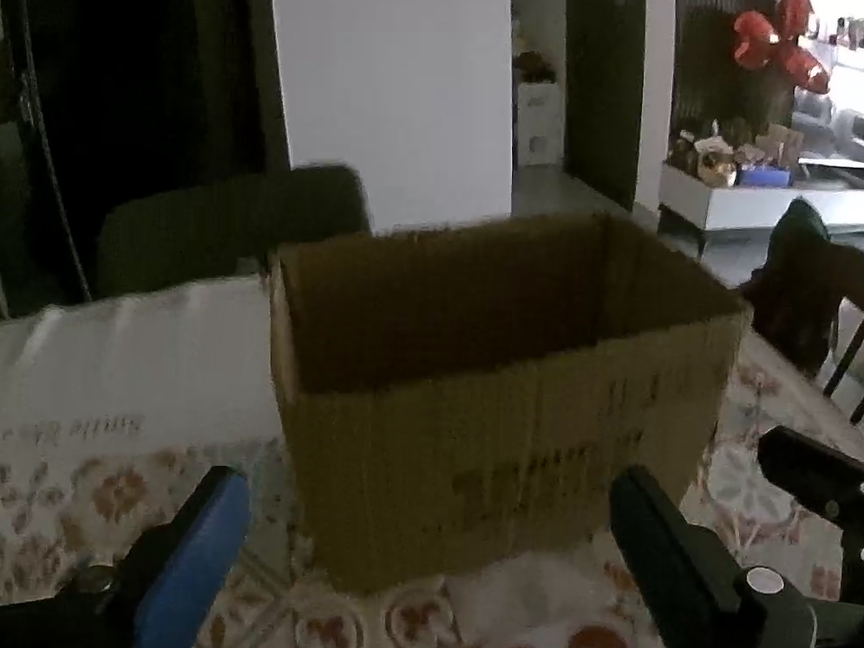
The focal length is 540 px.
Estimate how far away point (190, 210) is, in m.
0.62
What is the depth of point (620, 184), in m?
2.79
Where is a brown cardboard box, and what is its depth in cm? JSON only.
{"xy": [466, 384], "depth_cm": 20.2}
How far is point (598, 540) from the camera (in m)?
0.30
